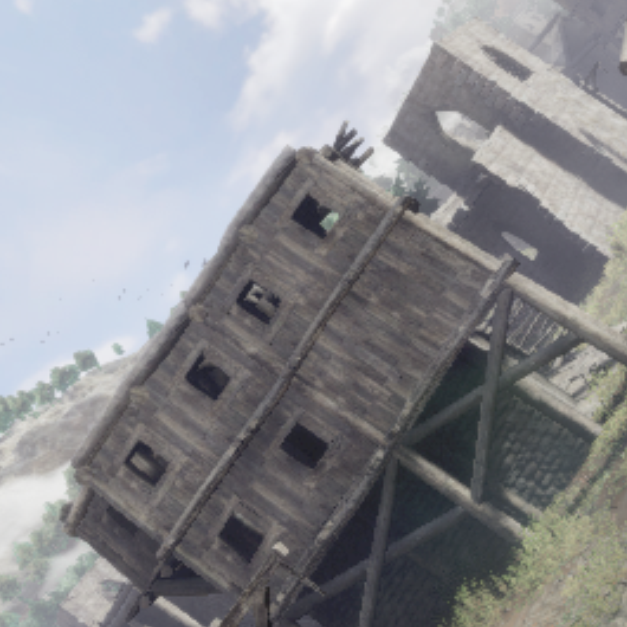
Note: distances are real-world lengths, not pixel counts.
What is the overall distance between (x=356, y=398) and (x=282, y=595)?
4.55m

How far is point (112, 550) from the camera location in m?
21.9

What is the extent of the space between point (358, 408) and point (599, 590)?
6.69 meters

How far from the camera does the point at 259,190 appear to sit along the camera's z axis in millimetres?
18159

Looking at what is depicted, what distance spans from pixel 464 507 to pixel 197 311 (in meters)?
7.59

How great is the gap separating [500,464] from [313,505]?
15.8 ft

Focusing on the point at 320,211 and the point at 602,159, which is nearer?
the point at 320,211

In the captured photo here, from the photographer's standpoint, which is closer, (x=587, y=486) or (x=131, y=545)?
(x=587, y=486)

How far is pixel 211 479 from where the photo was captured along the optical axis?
18.7 metres

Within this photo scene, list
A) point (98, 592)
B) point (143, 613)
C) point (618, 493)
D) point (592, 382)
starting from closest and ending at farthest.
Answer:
point (618, 493), point (592, 382), point (143, 613), point (98, 592)

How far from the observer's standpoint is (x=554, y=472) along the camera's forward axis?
1911 cm

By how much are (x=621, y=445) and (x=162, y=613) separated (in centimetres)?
3339

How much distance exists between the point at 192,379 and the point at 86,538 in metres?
4.81

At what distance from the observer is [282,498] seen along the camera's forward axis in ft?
60.5

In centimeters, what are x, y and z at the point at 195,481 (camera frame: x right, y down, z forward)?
(-245, 367, 1889)

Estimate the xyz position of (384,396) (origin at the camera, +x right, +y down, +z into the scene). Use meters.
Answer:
(1.73, 1.81, 17.69)

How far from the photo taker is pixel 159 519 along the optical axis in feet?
62.7

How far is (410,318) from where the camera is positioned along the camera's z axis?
17554 mm

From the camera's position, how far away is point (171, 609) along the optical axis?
132 ft

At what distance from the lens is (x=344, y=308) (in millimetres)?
17875

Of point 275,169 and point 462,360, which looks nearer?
point 275,169

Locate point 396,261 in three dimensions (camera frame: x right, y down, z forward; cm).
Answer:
(199, -125, 1750)

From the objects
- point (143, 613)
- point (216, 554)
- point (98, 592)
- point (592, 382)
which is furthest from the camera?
point (98, 592)
